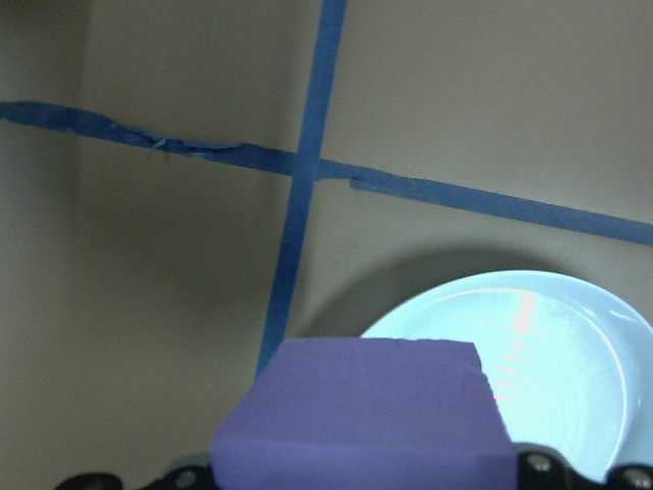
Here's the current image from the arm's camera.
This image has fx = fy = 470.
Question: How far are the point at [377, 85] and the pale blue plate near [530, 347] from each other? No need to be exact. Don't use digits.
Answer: Fourteen centimetres.

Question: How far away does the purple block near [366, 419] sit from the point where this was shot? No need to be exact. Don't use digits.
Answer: Eleven centimetres.

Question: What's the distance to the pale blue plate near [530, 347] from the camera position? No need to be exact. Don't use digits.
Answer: Twenty-three centimetres.

